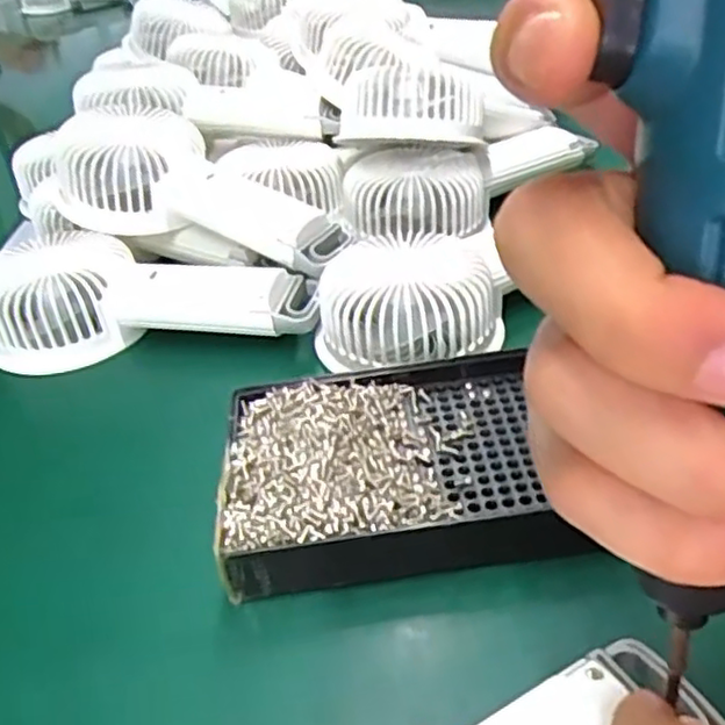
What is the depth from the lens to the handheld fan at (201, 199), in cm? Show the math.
Opposite edges: (52, 161), (342, 224)
Real size across the view ≈ 16.6 cm
Apparent size = √((342 − 52)² + (224 − 161)²) = 297 px
Focal length ≈ 760 px
Distance = focal length × real size / apparent size = 760 × 16.6 / 297 = 42.5 cm
